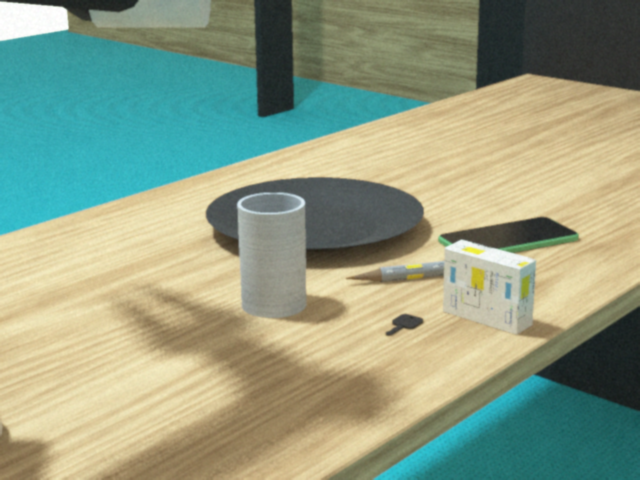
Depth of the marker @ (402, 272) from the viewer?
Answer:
about 119.4 centimeters
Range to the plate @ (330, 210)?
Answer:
about 140.6 centimeters
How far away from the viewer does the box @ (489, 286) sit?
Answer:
about 107.8 centimeters
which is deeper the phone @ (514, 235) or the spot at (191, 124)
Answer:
the spot at (191, 124)
